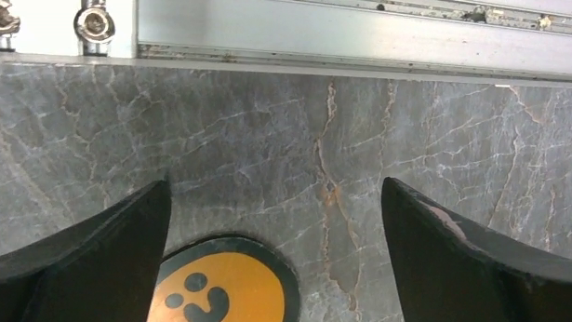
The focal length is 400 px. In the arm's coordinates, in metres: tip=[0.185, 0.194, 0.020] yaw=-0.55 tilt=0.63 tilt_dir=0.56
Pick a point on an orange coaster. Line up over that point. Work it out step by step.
Orange coaster: at (224, 310)
Going straight down, the gripper lands at: (263, 175)
Gap right in the picture ≈ -0.018 m
Gap up in the picture ≈ -0.064 m
Picture right, in the arm's axes = (cos(yaw), sin(yaw)) = (cos(-0.55), sin(-0.55)) = (0.853, -0.523)
Picture up, in the arm's axes = (-sin(yaw), cos(yaw)) = (0.523, 0.853)
Move = gap right × picture right + gap up × picture up = -0.018 × (0.853, -0.523) + (-0.064) × (0.523, 0.853) = (-0.049, -0.045) m
Goal = tip + move = (0.185, 0.194) + (-0.049, -0.045) = (0.136, 0.149) m
Length of the move = √((-0.049)² + (-0.045)²) = 0.067 m
Lined up before moving (within 0.02 m)? 0.067 ≥ 0.02, so no
